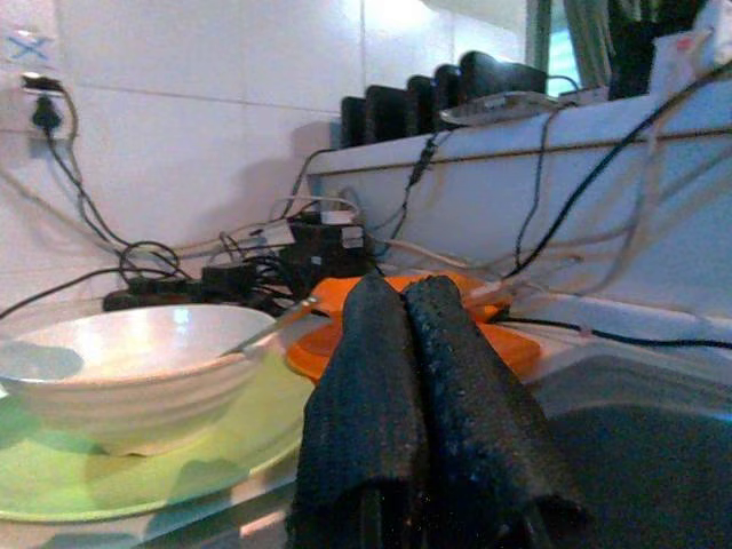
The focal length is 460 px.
Which object lies further away from the lens, the flat light-green plate at pixel (148, 475) or the white ceramic bowl at pixel (136, 365)?
Answer:
The white ceramic bowl
What is the direct line distance between the flat light-green plate at pixel (148, 475) and the white ceramic bowl at pixel (136, 365)?
Answer:
Approx. 92 millimeters
Given pixel (188, 358) and pixel (452, 133), return the one closer to the camera.
Answer:
Pixel (188, 358)
Estimate the camera's range to pixel (647, 238).
Answer:
Approx. 423 millimeters
How much greater is the camera distance to pixel (34, 87) than to pixel (271, 469)?
Answer:
Approx. 370 millimeters
